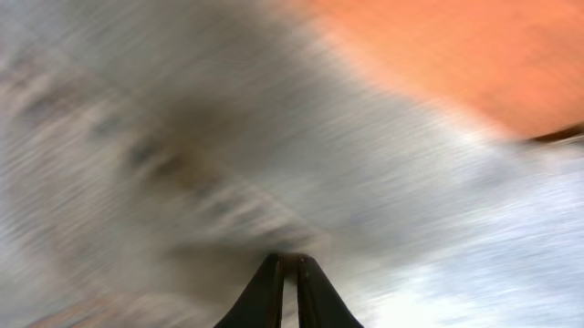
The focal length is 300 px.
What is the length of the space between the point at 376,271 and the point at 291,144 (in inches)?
2.47

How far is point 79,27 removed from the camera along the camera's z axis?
9.6 centimetres

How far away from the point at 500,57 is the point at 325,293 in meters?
0.118

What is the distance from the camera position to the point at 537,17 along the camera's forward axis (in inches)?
4.70

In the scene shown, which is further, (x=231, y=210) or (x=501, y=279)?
(x=501, y=279)

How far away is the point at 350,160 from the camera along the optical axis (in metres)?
0.114

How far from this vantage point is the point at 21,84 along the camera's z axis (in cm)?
9.5

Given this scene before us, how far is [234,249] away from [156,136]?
0.049 m

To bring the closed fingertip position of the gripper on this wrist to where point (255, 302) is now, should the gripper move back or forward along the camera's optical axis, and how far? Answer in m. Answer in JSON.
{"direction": "back", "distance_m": 0.032}

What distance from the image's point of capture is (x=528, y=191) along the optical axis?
127 mm

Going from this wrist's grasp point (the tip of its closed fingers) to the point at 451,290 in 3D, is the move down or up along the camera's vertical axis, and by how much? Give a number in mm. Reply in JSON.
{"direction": "down", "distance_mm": 20}

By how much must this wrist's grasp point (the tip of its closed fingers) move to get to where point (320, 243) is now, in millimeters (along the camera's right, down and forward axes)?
(12, -3, 20)

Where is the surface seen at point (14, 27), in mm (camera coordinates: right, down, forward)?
(-88, -43, 93)

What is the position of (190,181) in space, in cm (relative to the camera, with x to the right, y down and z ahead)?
(-3.7, 0.6, 10.6)

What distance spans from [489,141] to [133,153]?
5.44 inches

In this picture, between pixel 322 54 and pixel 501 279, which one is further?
pixel 501 279

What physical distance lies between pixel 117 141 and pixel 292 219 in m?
0.068

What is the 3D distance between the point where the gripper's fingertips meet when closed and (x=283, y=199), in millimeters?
26

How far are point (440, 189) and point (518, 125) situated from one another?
4.4 cm

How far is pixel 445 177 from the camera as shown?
0.396 ft

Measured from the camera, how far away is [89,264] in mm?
104

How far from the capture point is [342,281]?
0.119m

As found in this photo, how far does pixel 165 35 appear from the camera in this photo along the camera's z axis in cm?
10.0

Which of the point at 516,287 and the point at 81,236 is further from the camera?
the point at 516,287

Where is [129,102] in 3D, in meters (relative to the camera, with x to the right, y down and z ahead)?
(-0.056, -0.021, 0.100)
